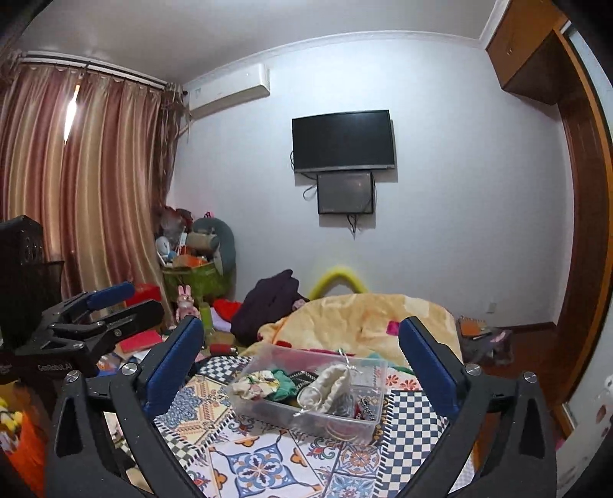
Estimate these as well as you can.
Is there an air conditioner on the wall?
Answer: Yes, a white air conditioner is mounted high on the wall.
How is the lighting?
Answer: Bright and fairly even
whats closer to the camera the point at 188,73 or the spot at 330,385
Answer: The spot at 330,385, by the look of it.
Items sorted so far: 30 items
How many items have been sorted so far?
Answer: 30 items
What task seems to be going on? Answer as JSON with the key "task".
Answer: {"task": "handling or sorting cloth items in a clear plastic bin"}
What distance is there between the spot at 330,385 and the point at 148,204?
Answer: It's about 2.12 m.
